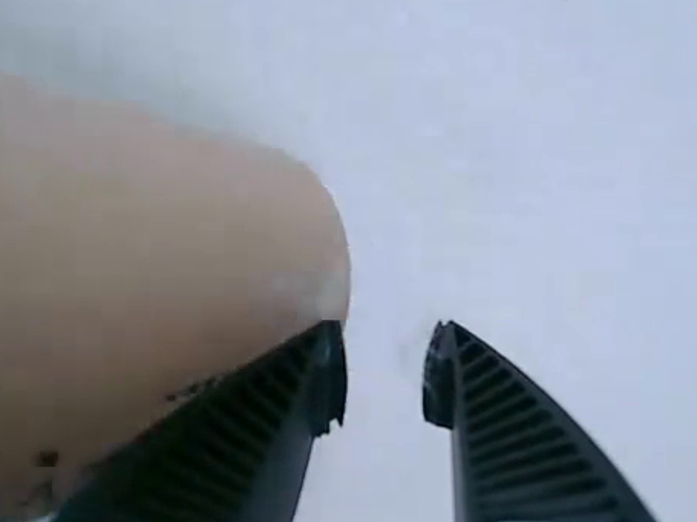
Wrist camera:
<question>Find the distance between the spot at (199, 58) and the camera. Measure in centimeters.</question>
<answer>Seen from the camera, the spot at (199, 58) lies at a depth of 12.4 cm.</answer>
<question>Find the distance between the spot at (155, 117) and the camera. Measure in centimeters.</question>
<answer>Seen from the camera, the spot at (155, 117) lies at a depth of 12.6 cm.</answer>
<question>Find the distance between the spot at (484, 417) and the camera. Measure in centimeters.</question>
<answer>Seen from the camera, the spot at (484, 417) lies at a depth of 10.6 cm.</answer>
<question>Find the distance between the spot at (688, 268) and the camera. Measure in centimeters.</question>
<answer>Seen from the camera, the spot at (688, 268) lies at a depth of 15.5 cm.</answer>
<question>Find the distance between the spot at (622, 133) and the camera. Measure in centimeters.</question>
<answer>Seen from the camera, the spot at (622, 133) lies at a depth of 14.1 cm.</answer>
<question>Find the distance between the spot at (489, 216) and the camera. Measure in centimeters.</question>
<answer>Seen from the camera, the spot at (489, 216) lies at a depth of 14.3 cm.</answer>
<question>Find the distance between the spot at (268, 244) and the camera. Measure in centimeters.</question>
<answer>The distance between the camera and the spot at (268, 244) comes out to 13.8 cm.</answer>
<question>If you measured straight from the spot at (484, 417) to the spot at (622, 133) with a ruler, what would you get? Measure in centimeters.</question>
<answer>The distance from the spot at (484, 417) to the spot at (622, 133) is 7.0 cm.</answer>
